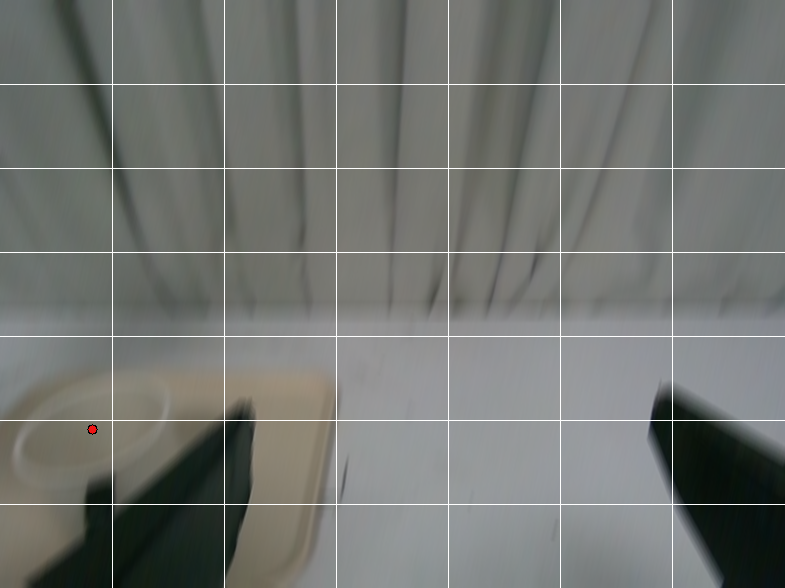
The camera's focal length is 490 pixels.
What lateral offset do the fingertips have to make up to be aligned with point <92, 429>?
227 millimetres left
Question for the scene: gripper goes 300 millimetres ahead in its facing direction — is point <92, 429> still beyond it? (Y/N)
N
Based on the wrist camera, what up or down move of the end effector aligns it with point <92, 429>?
188 millimetres down
